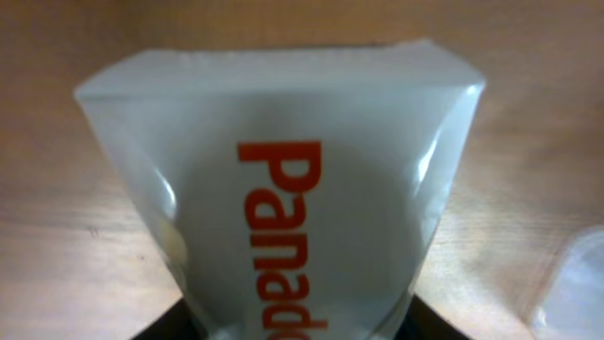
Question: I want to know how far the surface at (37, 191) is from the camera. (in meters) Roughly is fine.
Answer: Roughly 0.22 m.

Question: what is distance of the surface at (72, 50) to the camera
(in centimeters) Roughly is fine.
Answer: I'd say 18 cm.

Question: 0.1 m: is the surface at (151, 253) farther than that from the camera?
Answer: Yes

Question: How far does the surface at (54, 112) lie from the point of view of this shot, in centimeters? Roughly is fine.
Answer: The surface at (54, 112) sits about 19 cm away.

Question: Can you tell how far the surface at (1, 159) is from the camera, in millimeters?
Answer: 209 mm from the camera.

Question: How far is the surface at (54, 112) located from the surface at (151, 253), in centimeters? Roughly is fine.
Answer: About 12 cm apart.

